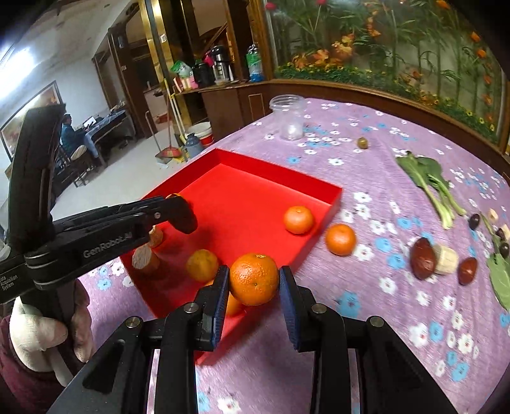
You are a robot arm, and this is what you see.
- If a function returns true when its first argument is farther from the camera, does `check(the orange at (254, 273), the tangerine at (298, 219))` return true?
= no
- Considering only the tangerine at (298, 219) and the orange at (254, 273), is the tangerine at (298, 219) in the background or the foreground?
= the background
